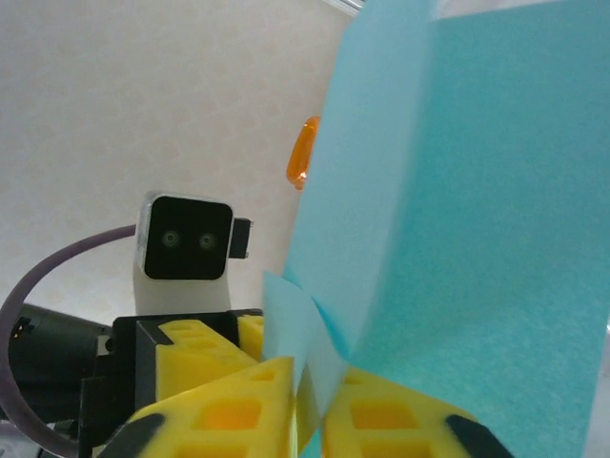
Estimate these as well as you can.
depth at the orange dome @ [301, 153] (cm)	43
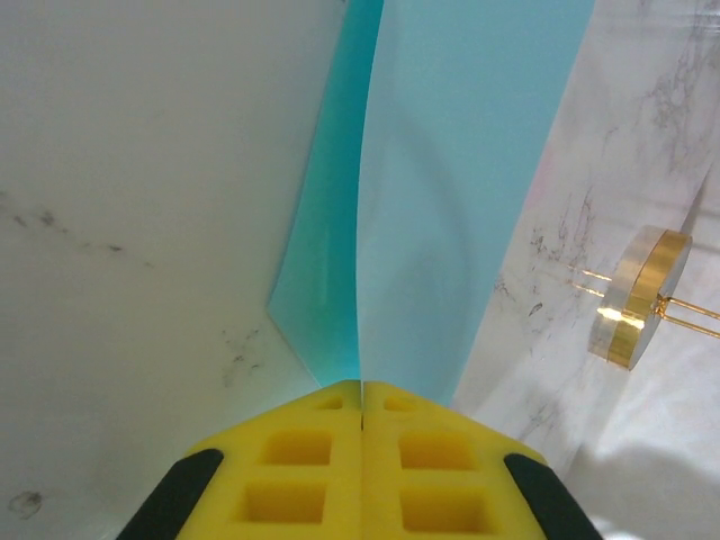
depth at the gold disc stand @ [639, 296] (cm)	41
